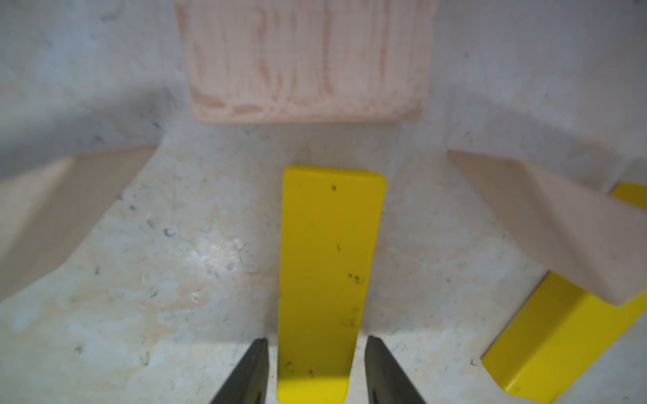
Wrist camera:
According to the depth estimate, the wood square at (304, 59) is 5 cm from the camera.
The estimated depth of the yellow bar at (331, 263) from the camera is 7 cm.
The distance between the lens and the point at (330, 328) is 8 cm.
